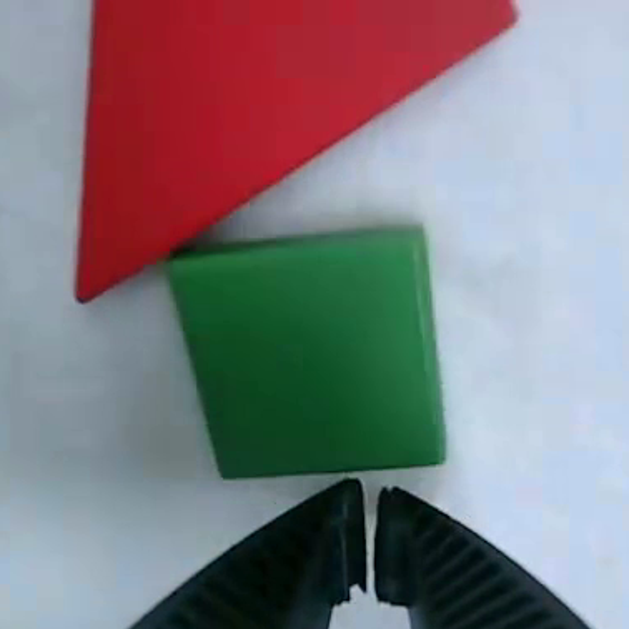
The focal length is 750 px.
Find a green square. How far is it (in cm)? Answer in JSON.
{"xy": [310, 331], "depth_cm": 10.3}
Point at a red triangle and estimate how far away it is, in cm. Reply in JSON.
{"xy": [218, 94], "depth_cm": 9.3}
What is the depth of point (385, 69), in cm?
9.1
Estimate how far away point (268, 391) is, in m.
0.108
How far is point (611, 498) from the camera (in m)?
0.123
